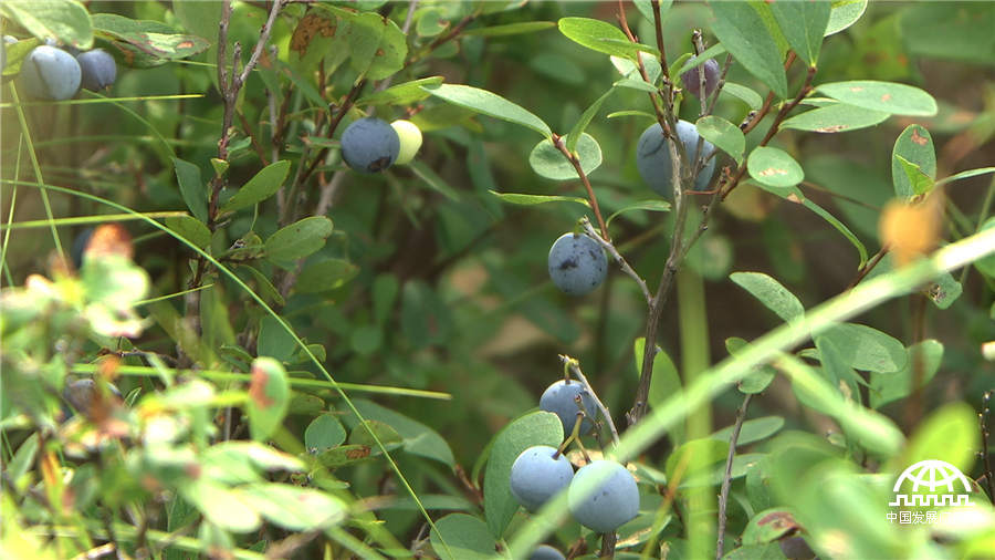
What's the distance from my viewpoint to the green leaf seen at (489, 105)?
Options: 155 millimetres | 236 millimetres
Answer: 236 millimetres
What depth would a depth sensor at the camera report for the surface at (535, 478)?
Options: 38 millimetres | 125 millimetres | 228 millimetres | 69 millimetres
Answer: 228 millimetres
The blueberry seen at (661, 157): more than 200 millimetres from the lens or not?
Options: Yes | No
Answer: Yes
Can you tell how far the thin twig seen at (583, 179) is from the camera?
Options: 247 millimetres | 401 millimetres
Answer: 247 millimetres
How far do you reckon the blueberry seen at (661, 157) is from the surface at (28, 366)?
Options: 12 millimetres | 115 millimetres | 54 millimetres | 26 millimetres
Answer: 115 millimetres
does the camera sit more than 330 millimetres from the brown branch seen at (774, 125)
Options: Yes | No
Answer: No
